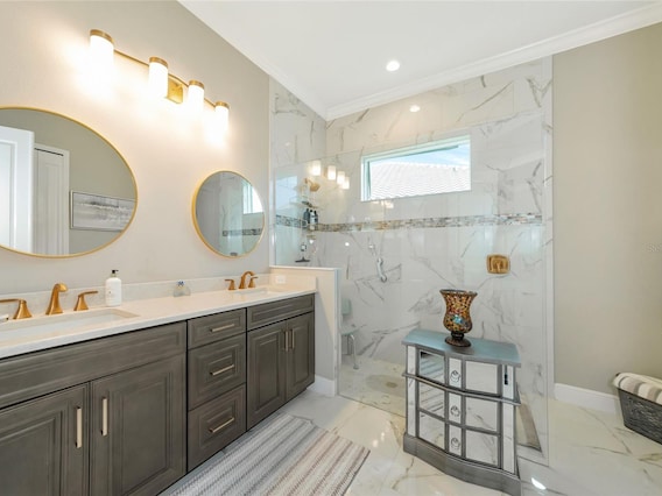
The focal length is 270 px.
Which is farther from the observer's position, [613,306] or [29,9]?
[613,306]

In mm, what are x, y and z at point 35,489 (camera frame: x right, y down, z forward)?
(-957, 781, 806)

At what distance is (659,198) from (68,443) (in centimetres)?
350

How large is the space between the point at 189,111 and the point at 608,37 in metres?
3.14

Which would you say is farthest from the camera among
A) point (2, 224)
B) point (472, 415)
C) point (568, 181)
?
point (568, 181)

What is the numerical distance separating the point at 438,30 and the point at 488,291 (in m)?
2.07

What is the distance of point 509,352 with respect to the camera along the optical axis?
4.79 feet

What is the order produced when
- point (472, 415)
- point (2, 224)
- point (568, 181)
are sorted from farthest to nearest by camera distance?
1. point (568, 181)
2. point (472, 415)
3. point (2, 224)

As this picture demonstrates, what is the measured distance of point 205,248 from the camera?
1.94m

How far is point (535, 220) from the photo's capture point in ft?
6.42

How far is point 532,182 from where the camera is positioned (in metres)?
2.00

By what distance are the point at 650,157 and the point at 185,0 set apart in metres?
3.39

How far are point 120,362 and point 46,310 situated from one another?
540mm

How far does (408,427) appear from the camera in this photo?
1604 mm

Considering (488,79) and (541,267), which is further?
(488,79)

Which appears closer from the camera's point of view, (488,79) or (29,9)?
(29,9)

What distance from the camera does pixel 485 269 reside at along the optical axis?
2160 millimetres

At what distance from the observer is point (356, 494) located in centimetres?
130

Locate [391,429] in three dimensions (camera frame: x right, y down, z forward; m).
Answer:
(0.39, 1.21, 1.81)

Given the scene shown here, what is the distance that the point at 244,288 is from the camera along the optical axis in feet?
7.03

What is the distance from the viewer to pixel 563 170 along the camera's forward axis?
2245 mm

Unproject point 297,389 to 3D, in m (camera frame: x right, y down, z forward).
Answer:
(-0.26, 1.07, 2.01)

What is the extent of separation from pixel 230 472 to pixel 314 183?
243cm
